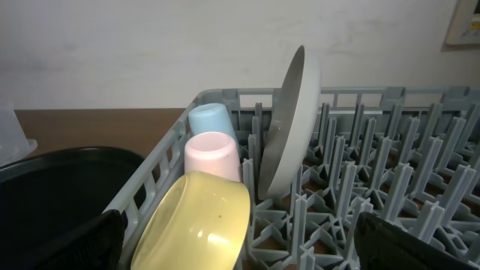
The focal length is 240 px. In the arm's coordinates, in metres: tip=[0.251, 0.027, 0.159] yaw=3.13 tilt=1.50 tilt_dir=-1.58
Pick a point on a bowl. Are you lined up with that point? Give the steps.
Bowl: pixel (199, 224)
Going straight down, the gripper lands: below the image
Error right in the image ≈ -0.030 m
Error up in the image ≈ 0.047 m
Image right, in the arm's axes = (cos(yaw), sin(yaw)) = (cos(3.13), sin(3.13)) = (-1.000, 0.012)
Image up, in the arm's axes = (-sin(yaw), cos(yaw)) = (-0.012, -1.000)
Move = error right × image right + error up × image up = -0.030 × (-1.000, 0.012) + 0.047 × (-0.012, -1.000) = (0.029, -0.047) m
New position = tip + move = (0.251, 0.027) + (0.029, -0.047) = (0.280, -0.020) m
Length of the move = √(0.029² + (-0.047)²) = 0.055 m
Lined up (within 0.02 m)? 0.055 ≥ 0.02, so no
